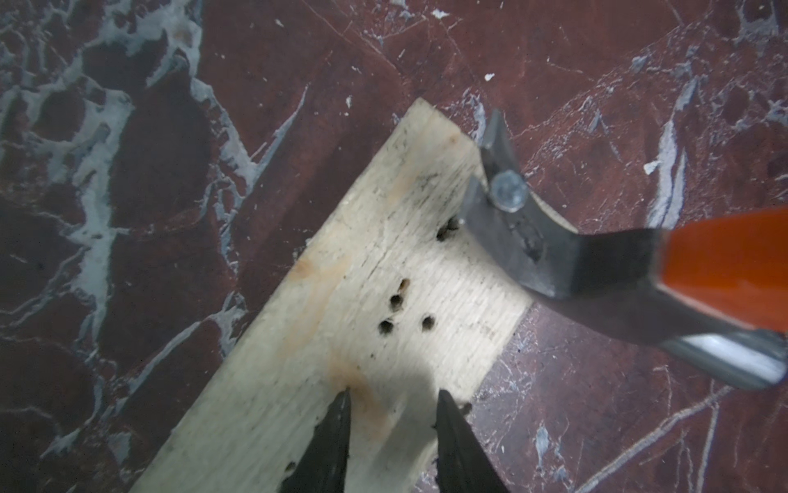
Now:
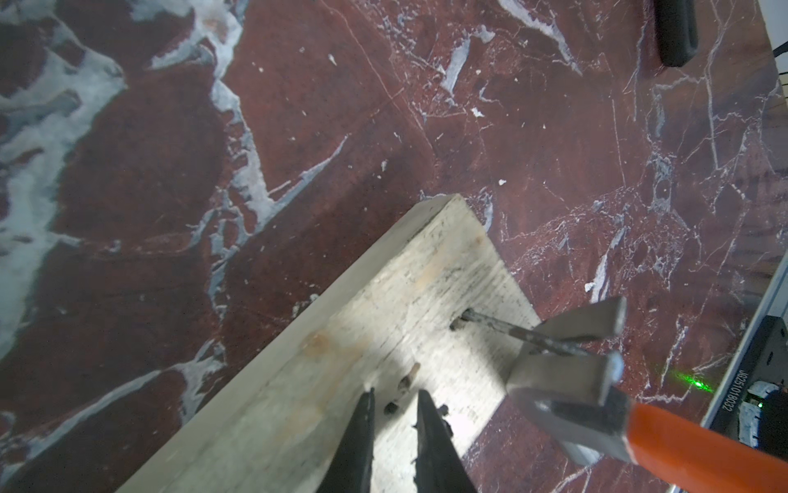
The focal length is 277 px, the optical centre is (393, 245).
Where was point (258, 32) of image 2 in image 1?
[214, 26]
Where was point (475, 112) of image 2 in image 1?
[438, 14]
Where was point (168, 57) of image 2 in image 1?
[156, 74]
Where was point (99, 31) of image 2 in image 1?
[110, 74]
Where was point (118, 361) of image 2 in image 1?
[170, 317]
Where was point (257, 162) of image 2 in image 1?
[236, 134]
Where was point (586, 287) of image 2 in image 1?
[647, 169]
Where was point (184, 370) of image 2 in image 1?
[217, 319]
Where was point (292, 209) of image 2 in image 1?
[273, 167]
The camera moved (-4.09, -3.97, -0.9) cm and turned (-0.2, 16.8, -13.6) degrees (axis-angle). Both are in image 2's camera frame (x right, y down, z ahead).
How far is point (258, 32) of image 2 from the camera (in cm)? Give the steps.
Match in image 1: (214, 26)
Lens distortion: small, but non-square pixels can throw off triangulation
Depth ≈ 11.9 cm
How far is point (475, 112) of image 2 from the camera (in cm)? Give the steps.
Match in image 1: (438, 14)
Lens distortion: small, but non-square pixels can throw off triangulation
Depth ≈ 16.0 cm
